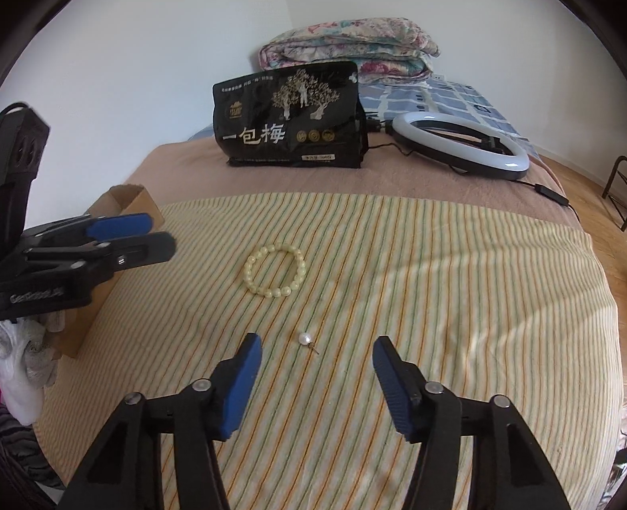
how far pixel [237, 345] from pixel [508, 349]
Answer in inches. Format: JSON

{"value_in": 8}

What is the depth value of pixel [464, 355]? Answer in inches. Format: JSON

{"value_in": 5}

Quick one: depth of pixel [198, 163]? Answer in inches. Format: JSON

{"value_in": 18}

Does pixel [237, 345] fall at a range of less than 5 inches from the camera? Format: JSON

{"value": false}

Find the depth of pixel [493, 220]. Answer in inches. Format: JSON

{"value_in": 8}

